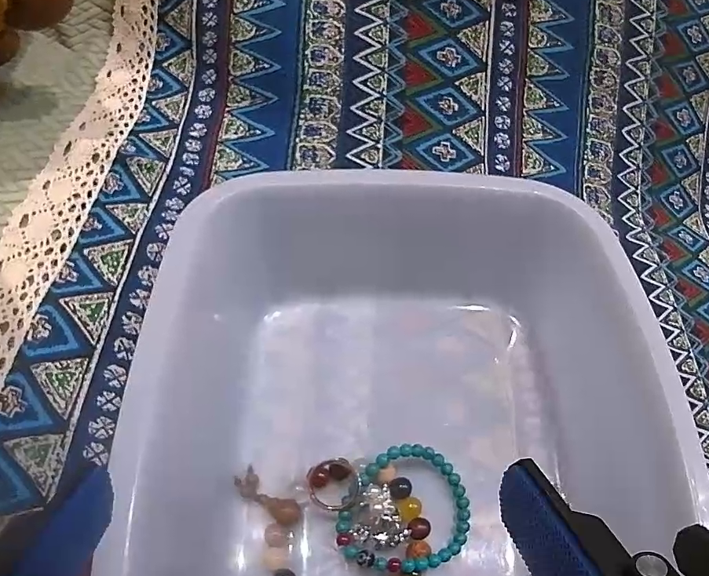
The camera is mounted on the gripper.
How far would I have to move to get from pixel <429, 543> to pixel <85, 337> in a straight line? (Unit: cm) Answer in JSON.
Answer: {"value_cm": 17.8}
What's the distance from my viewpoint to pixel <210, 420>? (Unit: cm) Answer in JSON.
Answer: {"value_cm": 18.9}
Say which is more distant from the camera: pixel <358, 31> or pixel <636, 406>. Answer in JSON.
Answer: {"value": "pixel <358, 31>"}
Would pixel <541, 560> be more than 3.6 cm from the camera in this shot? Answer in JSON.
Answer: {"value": true}
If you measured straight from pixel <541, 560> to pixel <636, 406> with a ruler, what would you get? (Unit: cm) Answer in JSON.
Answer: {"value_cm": 12.1}
